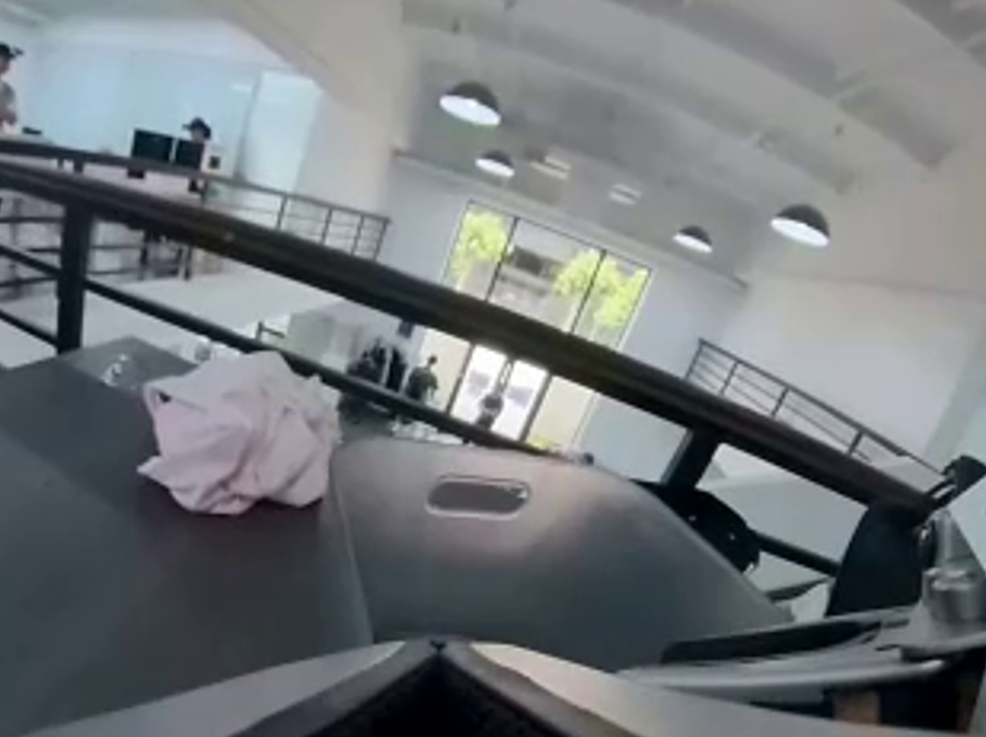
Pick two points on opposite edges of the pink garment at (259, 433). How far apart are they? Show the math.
True size ~ 24.4 cm
Edges: (154, 433), (339, 433)
Apparent size = 339 - 154 = 185 px
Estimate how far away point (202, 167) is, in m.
3.895
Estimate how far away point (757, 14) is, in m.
2.764
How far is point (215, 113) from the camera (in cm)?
462.5
